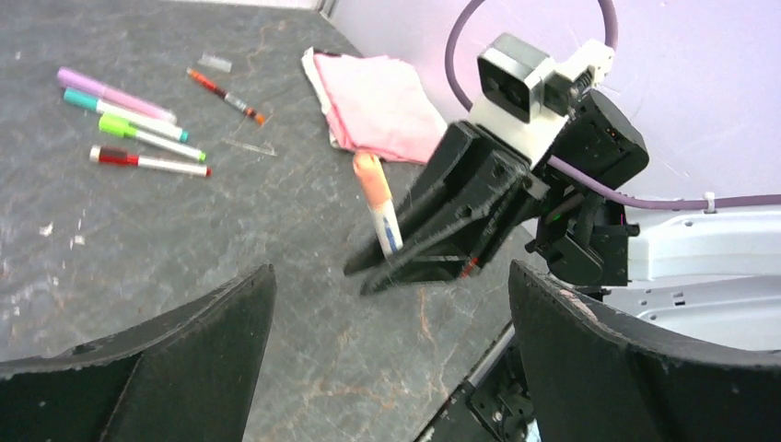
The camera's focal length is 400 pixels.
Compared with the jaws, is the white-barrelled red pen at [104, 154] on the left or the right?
Left
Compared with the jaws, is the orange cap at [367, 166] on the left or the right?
Left
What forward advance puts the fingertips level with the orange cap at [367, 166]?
About 57 millimetres
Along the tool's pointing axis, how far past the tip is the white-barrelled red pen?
About 229 millimetres
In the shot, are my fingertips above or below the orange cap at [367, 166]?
Below
